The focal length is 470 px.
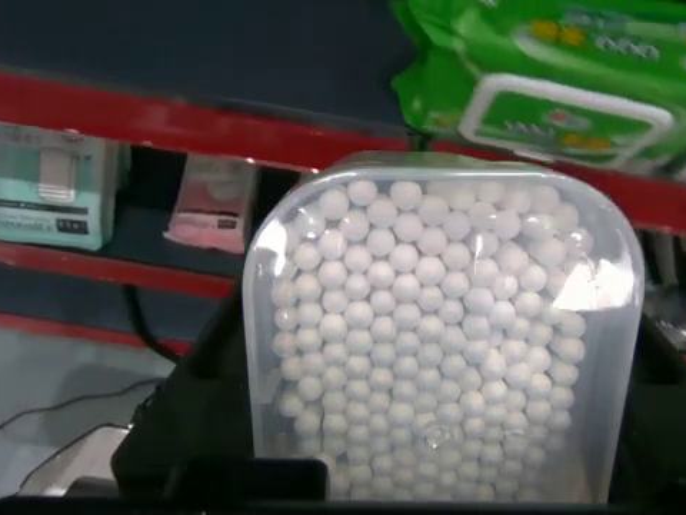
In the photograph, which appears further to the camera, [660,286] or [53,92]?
[660,286]

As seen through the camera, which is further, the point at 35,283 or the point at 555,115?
the point at 35,283

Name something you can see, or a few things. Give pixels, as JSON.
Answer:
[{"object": "cotton swab box", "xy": [442, 316]}]

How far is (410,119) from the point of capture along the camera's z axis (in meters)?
0.34

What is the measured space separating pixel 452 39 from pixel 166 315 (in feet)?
3.39

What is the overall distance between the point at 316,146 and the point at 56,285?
1.03 meters

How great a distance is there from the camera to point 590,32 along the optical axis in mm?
256

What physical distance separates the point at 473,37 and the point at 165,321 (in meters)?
1.04

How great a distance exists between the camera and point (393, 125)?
0.35 metres

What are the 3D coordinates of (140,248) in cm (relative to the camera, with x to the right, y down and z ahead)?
(-31.8, -1.4, 77.3)

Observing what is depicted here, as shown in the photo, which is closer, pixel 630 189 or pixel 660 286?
pixel 630 189

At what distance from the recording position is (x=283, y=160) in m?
0.38

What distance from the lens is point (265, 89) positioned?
364 mm

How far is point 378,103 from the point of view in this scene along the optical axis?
36.1 centimetres

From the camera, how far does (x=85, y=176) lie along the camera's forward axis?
74.1cm

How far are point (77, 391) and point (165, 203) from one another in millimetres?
688

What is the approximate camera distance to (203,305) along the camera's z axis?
44.81 inches

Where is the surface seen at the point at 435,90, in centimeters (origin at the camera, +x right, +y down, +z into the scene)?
(5.9, -10.7, 30.1)
